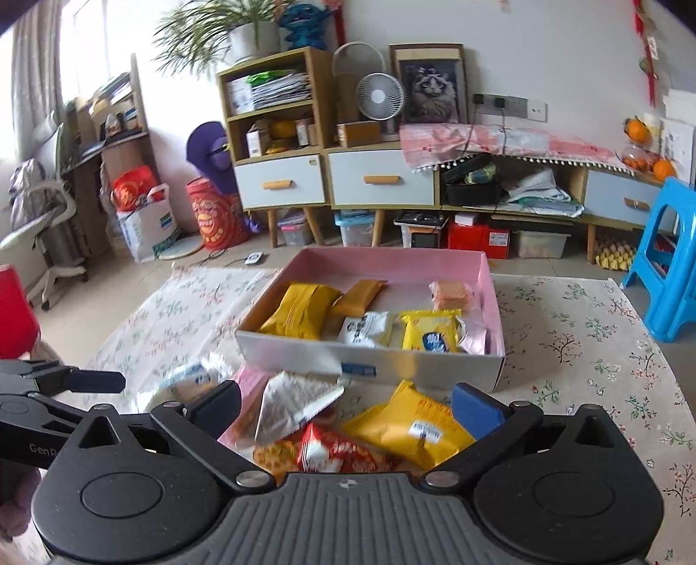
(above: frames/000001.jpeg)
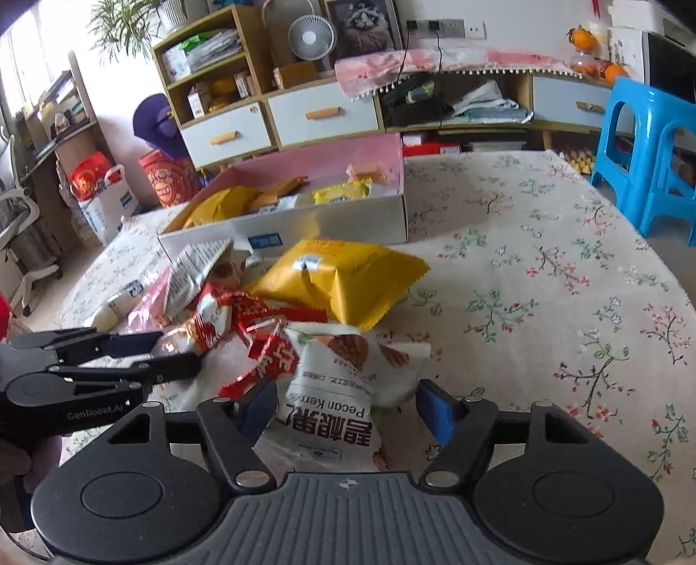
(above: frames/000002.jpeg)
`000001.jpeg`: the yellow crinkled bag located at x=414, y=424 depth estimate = 206 mm
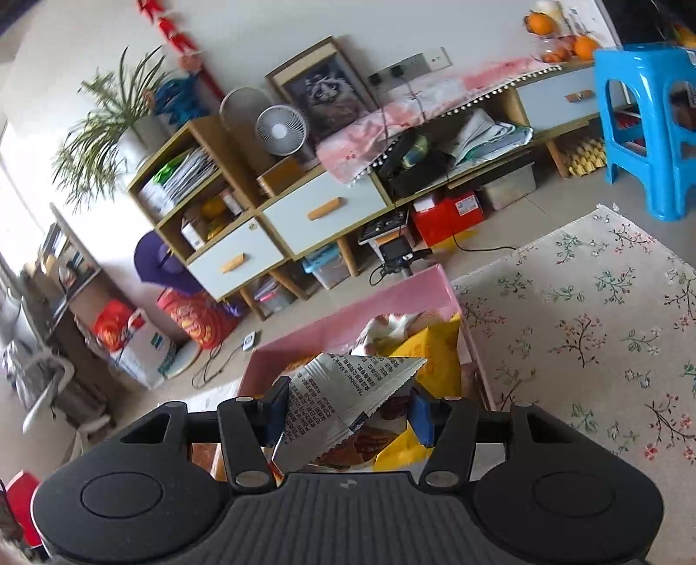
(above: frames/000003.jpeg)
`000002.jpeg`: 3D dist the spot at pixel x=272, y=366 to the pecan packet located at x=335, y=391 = 64 mm
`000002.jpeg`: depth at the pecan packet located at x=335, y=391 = 113 mm
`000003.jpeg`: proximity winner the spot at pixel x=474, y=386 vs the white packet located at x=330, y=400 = the white packet located at x=330, y=400
